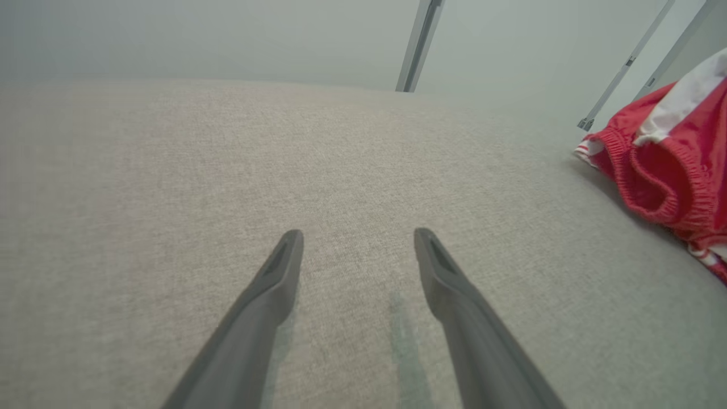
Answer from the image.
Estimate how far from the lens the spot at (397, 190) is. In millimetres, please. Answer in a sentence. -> The spot at (397, 190) has a depth from the camera of 182 millimetres.
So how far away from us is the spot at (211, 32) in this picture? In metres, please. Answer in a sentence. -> The camera is separated from the spot at (211, 32) by 0.473 metres.
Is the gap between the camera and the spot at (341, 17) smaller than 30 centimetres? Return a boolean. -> false
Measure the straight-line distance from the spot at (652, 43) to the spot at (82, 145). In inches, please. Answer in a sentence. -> The estimated distance from the spot at (82, 145) to the spot at (652, 43) is 62.9 inches.
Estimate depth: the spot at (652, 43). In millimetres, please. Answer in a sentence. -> The camera is separated from the spot at (652, 43) by 973 millimetres.
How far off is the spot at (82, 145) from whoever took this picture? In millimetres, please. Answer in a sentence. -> Measured from the camera, the spot at (82, 145) is 156 millimetres away.
